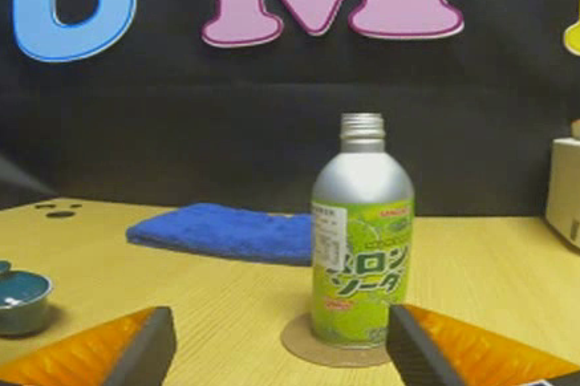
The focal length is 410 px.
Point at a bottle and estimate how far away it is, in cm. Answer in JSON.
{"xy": [364, 191], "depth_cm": 22.4}
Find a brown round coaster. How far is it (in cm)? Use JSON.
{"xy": [311, 350], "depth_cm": 25.5}
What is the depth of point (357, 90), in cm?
52.2
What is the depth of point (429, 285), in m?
0.348
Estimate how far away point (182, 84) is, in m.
0.567
